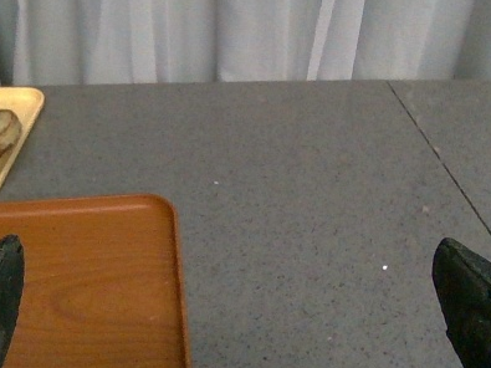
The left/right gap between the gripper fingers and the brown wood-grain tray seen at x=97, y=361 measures 7cm to the left.
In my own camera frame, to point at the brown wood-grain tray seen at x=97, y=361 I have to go down.
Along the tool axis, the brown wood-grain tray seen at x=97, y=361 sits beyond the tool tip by 14cm.
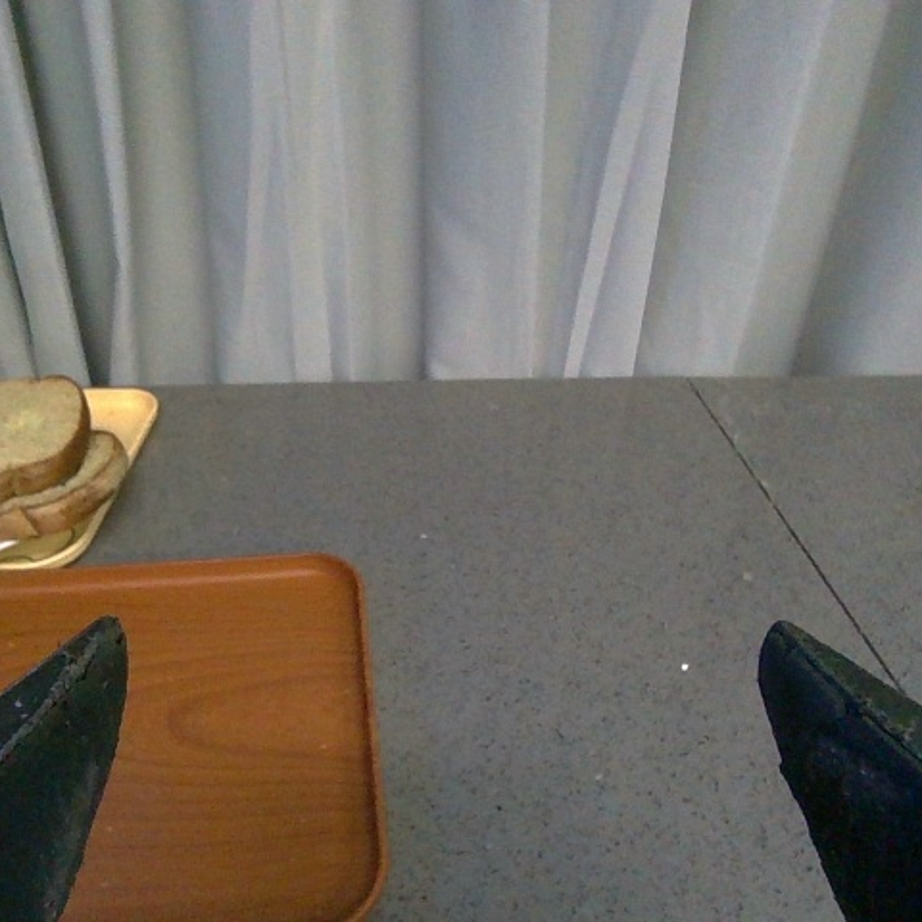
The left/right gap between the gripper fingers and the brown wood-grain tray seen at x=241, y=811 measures 7cm to the left.
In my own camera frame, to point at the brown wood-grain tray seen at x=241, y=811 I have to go down.
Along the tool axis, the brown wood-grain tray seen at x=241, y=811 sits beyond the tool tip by 14cm.
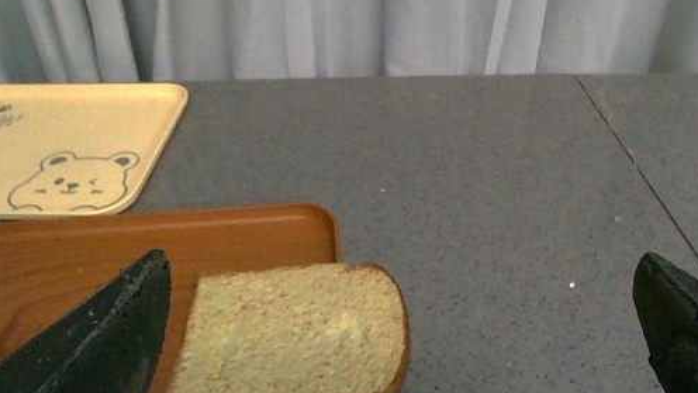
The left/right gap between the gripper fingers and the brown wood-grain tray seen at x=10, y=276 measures 27cm to the left.
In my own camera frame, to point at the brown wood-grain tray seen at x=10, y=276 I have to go down.
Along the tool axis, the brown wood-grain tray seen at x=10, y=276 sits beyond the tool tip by 24cm.
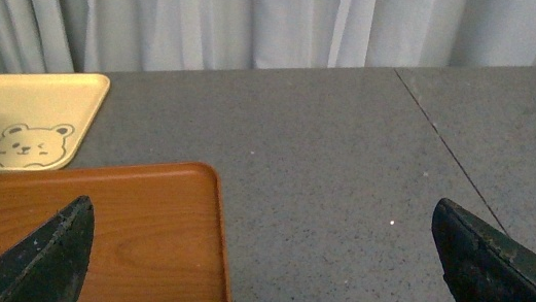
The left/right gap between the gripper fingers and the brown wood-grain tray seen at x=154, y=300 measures 7cm to the left.
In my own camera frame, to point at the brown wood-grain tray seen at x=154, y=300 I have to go down.
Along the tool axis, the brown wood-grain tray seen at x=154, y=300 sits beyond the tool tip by 14cm.
